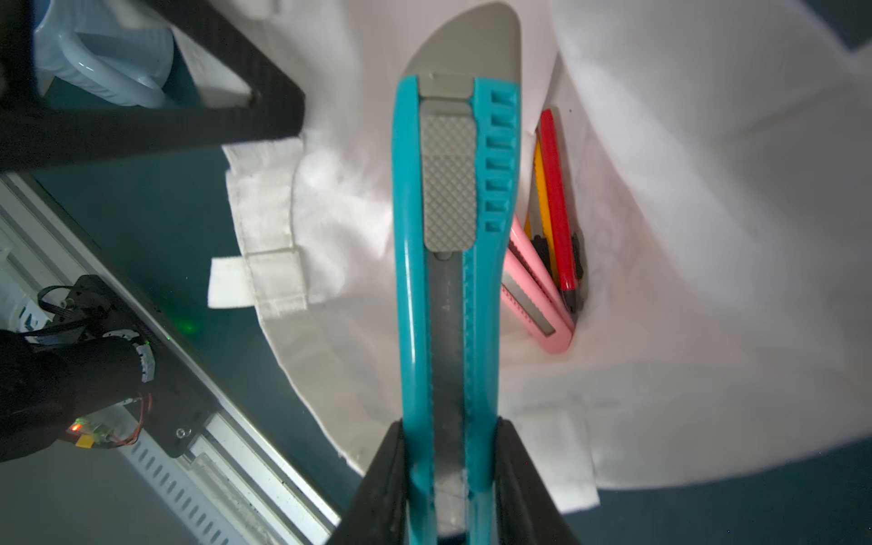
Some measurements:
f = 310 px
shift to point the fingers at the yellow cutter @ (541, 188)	Right: 3.3 in and up: 1.1 in.
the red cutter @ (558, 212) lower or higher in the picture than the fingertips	Higher.
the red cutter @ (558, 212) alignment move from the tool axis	Right: 3.8 in and up: 0.5 in.
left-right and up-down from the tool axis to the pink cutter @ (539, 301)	Right: 3.0 in and down: 1.6 in.
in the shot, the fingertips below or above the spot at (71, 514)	Above.
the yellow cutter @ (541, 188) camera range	10.3 in.
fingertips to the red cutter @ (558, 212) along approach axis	7.4 in.
